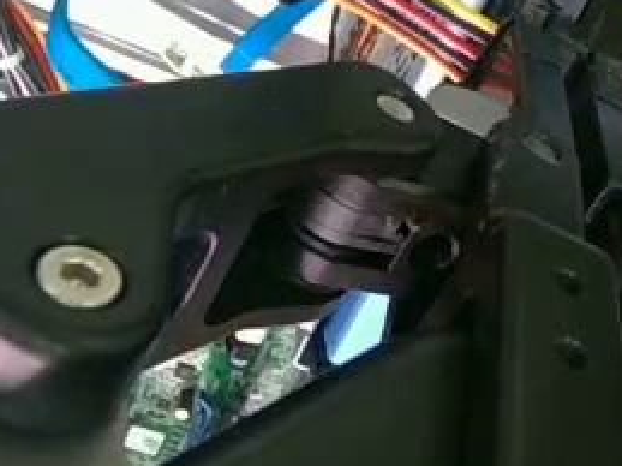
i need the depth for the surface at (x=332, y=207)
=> 4.4 inches
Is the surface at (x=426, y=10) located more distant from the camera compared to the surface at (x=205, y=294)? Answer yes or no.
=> yes
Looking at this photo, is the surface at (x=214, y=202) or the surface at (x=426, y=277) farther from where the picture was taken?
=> the surface at (x=426, y=277)
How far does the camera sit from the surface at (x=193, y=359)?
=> 14.7 inches
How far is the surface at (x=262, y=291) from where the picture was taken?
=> 4.6 inches
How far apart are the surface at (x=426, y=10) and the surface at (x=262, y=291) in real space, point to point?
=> 2.5 inches
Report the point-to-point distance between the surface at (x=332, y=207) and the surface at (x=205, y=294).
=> 0.7 inches
